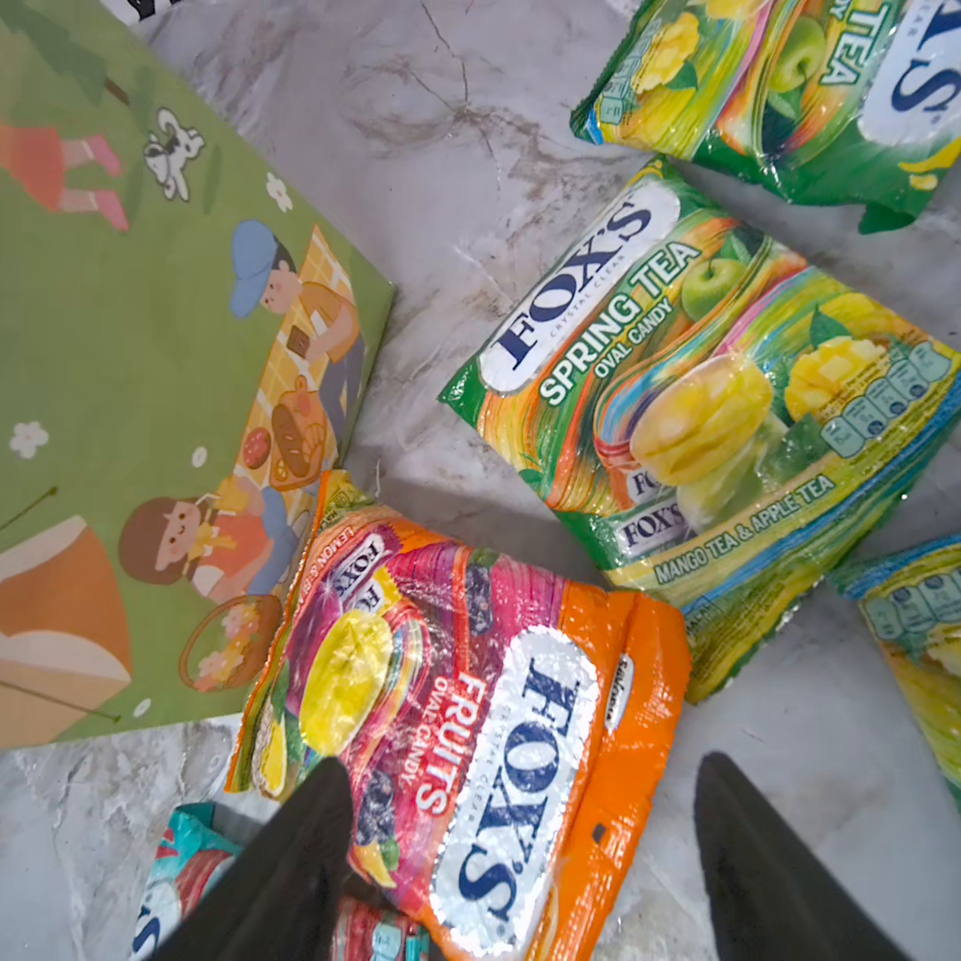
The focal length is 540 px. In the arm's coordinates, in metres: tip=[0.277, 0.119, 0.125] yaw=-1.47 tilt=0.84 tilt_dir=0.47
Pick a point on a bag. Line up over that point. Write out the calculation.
Bag: pixel (719, 408)
Going straight down, the gripper lands at: (628, 731)
Error right in the picture ~ 0.037 m
Error up in the picture ~ 0.098 m
Picture right, in the arm's axes = (cos(yaw), sin(yaw)) = (cos(-1.47), sin(-1.47)) = (0.101, -0.995)
Picture up, in the arm's axes = (-sin(yaw), cos(yaw)) = (0.995, 0.101)
Move = error right * picture right + error up * picture up = 0.037 * (0.101, -0.995) + 0.098 * (0.995, 0.101) = (0.101, -0.027) m
Goal = tip + move = (0.277, 0.119) + (0.101, -0.027) = (0.378, 0.092) m
Length of the move = sqrt(0.101**2 + (-0.027)**2) = 0.105 m
Lined up already (within 0.02 m)? 0.105 >= 0.02, so no
